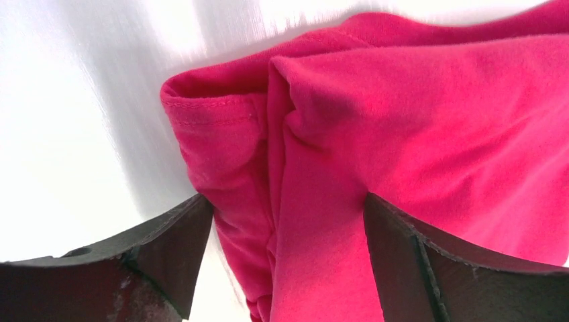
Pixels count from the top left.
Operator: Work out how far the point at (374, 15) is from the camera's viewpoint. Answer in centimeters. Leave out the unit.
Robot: 13.0
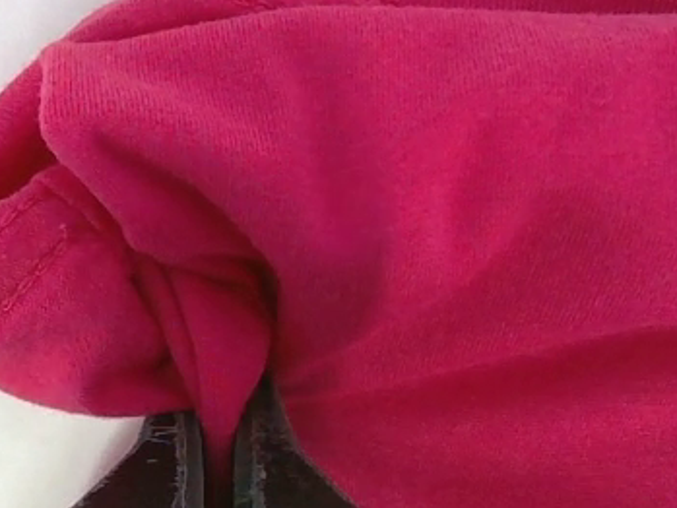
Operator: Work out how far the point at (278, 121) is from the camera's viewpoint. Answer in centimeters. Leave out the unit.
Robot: 11.5
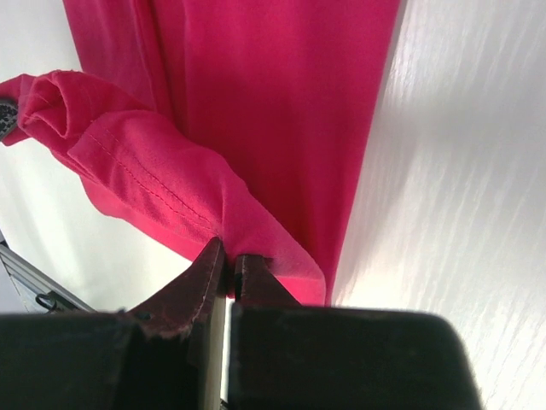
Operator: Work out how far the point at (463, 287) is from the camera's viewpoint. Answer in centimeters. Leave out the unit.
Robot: 18.7
